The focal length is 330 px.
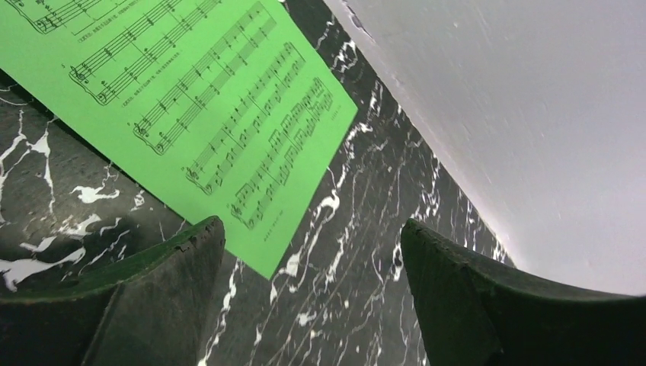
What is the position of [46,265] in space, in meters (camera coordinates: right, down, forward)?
(-0.143, 0.042, 0.172)

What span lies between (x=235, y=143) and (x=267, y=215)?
6.3cm

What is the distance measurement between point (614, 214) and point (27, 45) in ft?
2.28

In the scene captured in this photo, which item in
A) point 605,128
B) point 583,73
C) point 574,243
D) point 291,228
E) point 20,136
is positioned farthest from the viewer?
point 574,243

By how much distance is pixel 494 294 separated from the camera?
0.07 m

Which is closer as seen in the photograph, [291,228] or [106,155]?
[106,155]

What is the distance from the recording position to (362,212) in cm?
35.4

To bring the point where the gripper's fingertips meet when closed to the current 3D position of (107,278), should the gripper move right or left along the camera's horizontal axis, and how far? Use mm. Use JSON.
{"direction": "left", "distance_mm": 48}

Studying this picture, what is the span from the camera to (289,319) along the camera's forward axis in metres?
0.28

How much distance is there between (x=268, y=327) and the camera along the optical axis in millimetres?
261

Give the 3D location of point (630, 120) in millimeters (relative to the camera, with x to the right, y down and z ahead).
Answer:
(354, -74, 368)

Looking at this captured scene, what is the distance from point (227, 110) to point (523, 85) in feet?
1.10

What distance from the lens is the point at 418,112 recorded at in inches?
17.53

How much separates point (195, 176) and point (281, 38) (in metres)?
0.15

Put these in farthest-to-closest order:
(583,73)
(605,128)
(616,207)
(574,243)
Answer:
(574,243) > (616,207) > (605,128) > (583,73)

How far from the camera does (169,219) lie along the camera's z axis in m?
0.22

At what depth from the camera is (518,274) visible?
84mm

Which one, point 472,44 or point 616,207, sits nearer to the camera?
point 472,44

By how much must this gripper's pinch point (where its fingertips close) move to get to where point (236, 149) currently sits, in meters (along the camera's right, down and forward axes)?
(-0.060, -0.047, 0.108)

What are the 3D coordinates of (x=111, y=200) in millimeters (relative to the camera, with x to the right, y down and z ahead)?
(-123, 9, 196)

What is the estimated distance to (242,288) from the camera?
249 mm

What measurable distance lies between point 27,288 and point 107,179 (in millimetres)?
67

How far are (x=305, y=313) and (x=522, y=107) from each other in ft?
1.15

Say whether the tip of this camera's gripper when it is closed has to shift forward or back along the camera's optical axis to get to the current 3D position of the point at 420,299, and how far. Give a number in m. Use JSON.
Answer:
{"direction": "back", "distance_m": 0.027}

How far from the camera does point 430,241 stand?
0.11 meters

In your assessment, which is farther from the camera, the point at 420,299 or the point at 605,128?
the point at 605,128

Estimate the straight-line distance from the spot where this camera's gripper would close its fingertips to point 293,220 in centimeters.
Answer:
14.0
